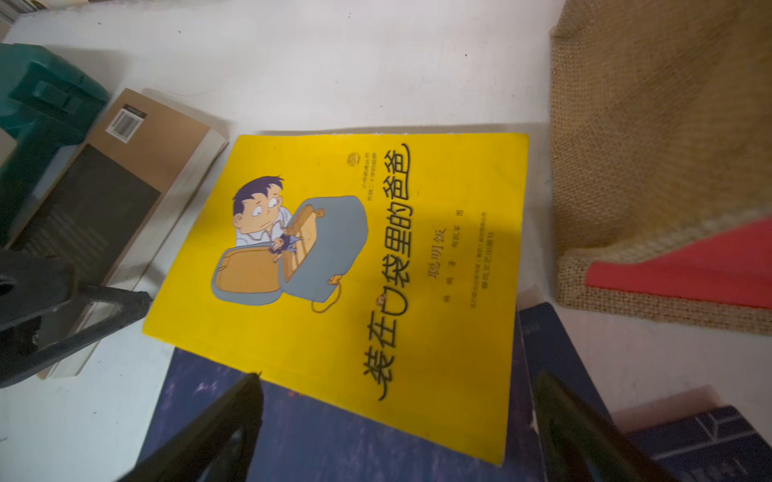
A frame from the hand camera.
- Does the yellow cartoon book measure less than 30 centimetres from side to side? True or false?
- True
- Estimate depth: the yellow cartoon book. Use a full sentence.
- From the look of it, the yellow cartoon book is 15.1 centimetres from the camera.
